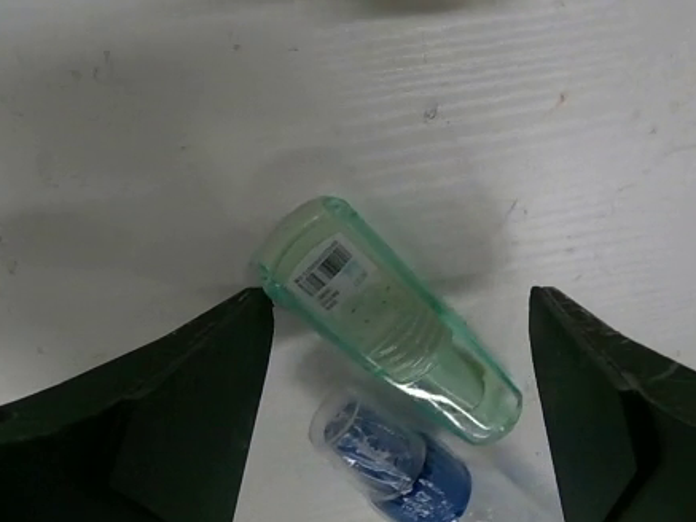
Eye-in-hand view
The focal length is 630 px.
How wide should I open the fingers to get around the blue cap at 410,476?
19 mm
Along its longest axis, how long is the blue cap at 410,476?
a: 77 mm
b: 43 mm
b
